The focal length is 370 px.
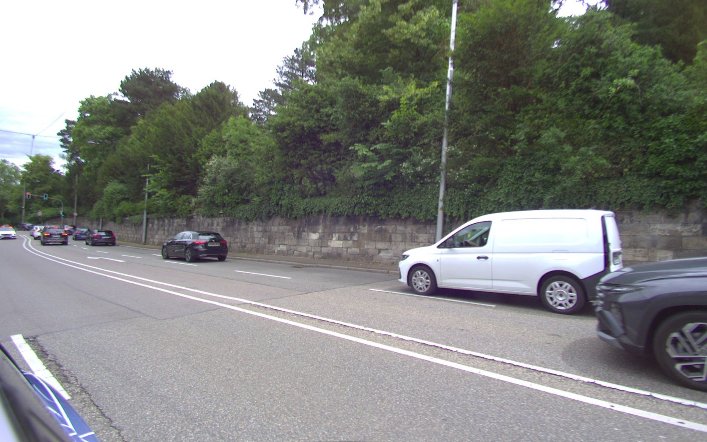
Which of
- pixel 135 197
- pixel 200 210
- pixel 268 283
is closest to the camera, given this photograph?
pixel 268 283

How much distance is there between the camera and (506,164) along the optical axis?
12.8m

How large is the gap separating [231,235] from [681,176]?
19799mm

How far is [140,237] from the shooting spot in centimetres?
3384

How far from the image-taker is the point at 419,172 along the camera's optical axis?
41.3 feet

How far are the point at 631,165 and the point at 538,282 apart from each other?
17.2 ft

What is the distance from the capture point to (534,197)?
34.6 feet

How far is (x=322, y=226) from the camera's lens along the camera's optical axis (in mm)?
16618

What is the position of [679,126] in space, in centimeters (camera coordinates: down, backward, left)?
(-204, -831, -749)

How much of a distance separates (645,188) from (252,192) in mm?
16657

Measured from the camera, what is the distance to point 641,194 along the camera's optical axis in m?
8.95

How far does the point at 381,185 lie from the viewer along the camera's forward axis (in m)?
13.8

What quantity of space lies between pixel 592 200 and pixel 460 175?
396 cm

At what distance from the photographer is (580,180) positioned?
951 centimetres

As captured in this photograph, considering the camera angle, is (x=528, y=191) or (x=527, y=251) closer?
(x=527, y=251)

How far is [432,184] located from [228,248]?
373 inches

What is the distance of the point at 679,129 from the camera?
8.29 metres

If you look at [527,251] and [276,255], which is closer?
[527,251]

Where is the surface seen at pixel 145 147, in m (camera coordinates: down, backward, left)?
(-5.83, -30.32, 16.74)

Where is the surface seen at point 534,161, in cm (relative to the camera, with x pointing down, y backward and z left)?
(-164, -1067, -542)

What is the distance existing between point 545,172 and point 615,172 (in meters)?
1.61

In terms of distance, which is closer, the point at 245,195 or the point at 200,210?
the point at 245,195

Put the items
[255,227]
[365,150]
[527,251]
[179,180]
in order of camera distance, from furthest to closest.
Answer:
[179,180] → [255,227] → [365,150] → [527,251]
